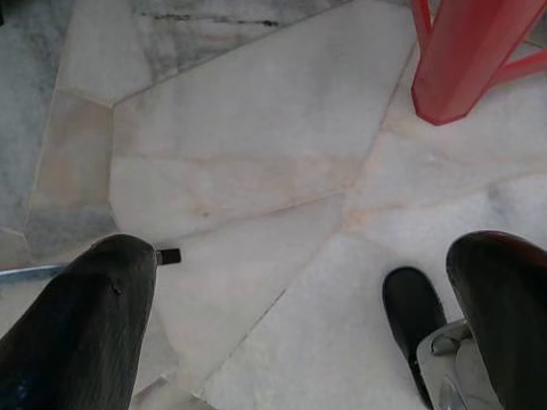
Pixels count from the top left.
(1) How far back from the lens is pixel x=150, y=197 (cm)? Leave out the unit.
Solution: 69.5
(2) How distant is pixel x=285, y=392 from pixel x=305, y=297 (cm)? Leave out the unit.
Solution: 13.5
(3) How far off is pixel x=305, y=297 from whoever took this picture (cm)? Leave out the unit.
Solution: 63.5
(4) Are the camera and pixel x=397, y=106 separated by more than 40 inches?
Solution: No.
